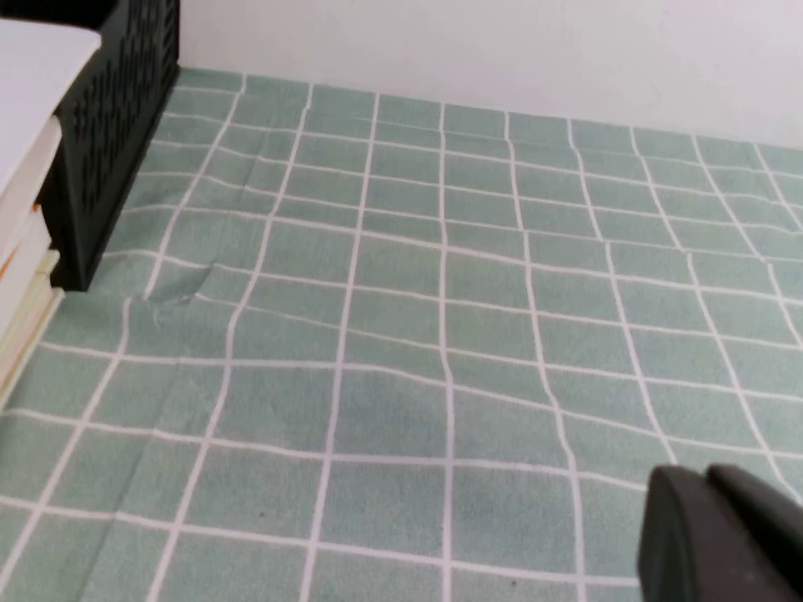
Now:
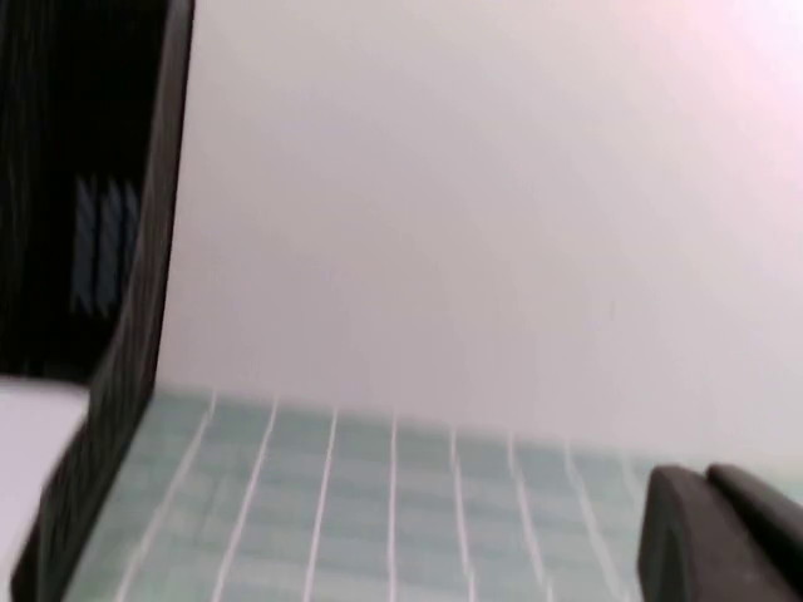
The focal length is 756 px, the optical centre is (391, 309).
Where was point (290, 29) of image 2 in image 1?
out of view
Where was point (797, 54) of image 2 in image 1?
out of view
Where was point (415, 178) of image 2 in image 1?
out of view
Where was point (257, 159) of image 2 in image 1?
out of view
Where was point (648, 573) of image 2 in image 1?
on the gripper
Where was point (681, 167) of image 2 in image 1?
out of view
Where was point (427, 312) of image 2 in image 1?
out of view
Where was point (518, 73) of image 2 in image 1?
out of view
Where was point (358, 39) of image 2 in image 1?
out of view
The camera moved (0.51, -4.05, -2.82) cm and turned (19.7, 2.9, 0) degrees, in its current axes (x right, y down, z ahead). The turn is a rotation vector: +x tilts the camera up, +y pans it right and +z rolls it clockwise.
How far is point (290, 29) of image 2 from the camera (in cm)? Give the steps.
Same point in image 1: out of view, so can't triangulate
Depth ≈ 49.6 cm
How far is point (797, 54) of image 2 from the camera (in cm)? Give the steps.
Same point in image 1: out of view, so can't triangulate
Depth ≈ 52.2 cm
